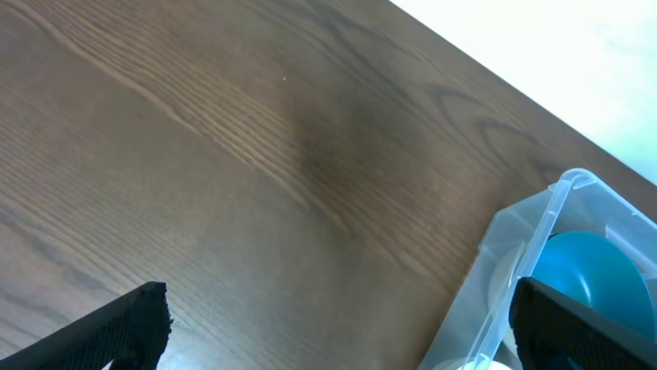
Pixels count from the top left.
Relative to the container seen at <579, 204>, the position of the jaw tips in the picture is lower.
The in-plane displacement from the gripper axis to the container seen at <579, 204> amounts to 28.2 cm right and 14.1 cm down.
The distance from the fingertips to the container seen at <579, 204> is 42.1 cm.
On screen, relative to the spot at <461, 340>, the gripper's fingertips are higher.
